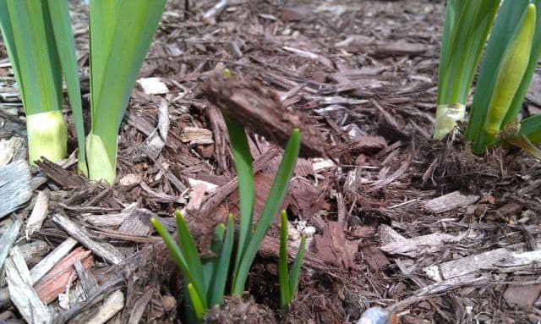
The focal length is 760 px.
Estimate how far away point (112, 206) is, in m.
0.45
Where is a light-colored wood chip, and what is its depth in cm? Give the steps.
Location: (467, 265)
Edge pixels: (427, 275), (510, 252)
Span in the image = sqrt((510 - 427)^2 + (275 - 252)^2) = 86 px
True span ≈ 5.1 cm
Depth = focal length * true span / span in the image = 760 * 5.1 / 86 = 45.1 cm
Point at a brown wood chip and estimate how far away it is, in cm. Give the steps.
Location: (262, 112)
Edge pixels: (208, 80), (325, 150)
Span in the image = sqrt((325 - 208)^2 + (150 - 80)^2) = 136 px
True span ≈ 6.2 cm
Depth = focal length * true span / span in the image = 760 * 6.2 / 136 = 34.6 cm
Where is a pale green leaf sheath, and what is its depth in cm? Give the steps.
Location: (509, 76)
Edge pixels: (483, 147), (534, 5)
Span in the image = sqrt((534 - 483)^2 + (147 - 5)^2) = 151 px
True span ≈ 9.1 cm
Depth = focal length * true span / span in the image = 760 * 9.1 / 151 = 45.8 cm
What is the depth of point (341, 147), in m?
0.53
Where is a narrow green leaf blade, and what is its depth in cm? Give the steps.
Location: (243, 183)
Edge pixels: (234, 279), (237, 122)
Span in the image = sqrt((237 - 234)^2 + (279 - 122)^2) = 157 px
True span ≈ 7.5 cm
Depth = focal length * true span / span in the image = 760 * 7.5 / 157 = 36.3 cm
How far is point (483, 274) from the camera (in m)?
0.44
